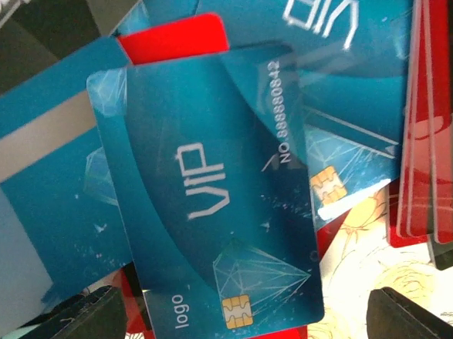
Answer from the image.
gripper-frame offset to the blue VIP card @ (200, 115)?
Left by 1.3 centimetres / up by 5.0 centimetres / forward by 1.6 centimetres.
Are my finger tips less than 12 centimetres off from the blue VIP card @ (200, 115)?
Yes.
